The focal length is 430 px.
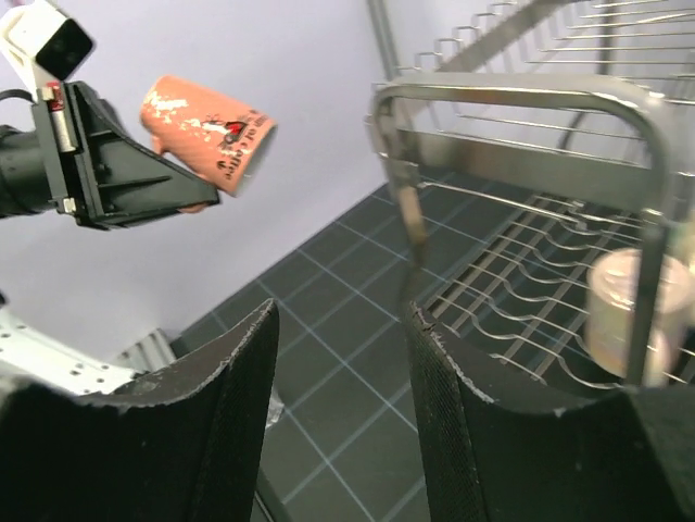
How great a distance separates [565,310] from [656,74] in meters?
0.342

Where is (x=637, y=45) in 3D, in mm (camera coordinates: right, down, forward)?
(375, -279, 546)

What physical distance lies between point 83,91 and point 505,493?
0.342 m

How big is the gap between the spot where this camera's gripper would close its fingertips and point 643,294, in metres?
0.196

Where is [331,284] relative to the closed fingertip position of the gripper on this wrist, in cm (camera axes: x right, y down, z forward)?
(-3.0, 2.6, 64.6)

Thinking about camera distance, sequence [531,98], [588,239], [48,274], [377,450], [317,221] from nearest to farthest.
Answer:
1. [531,98]
2. [377,450]
3. [588,239]
4. [48,274]
5. [317,221]

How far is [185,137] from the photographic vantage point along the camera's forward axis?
0.987 ft

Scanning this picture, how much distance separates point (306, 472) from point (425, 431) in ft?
1.613

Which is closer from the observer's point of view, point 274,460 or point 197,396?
point 197,396

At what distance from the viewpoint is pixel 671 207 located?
0.210 meters

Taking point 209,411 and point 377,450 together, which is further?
point 377,450

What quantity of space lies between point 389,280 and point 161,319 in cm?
46.9

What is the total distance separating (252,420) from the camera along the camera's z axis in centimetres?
10.5

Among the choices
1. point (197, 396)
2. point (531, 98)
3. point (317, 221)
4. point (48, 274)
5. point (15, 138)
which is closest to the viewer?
point (197, 396)

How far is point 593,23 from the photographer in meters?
0.537

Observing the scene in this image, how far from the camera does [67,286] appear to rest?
2.406 feet

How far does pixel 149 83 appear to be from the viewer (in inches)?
27.37

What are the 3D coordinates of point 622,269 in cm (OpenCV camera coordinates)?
(27.0, 0.9, 41.5)

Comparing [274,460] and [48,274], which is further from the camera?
[48,274]

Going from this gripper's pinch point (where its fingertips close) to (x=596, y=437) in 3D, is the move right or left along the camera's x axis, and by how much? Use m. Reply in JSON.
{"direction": "right", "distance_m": 0.027}

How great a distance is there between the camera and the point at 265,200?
89.2 centimetres

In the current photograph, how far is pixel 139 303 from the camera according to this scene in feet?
2.680

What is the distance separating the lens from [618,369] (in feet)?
1.458

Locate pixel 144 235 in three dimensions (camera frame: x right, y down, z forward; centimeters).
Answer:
(-37.5, -4.6, 77.7)

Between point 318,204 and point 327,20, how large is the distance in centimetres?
37.4

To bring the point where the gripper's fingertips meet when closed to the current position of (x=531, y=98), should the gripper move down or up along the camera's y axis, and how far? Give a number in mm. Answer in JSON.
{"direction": "up", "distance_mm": 101}

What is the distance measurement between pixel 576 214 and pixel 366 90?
509mm
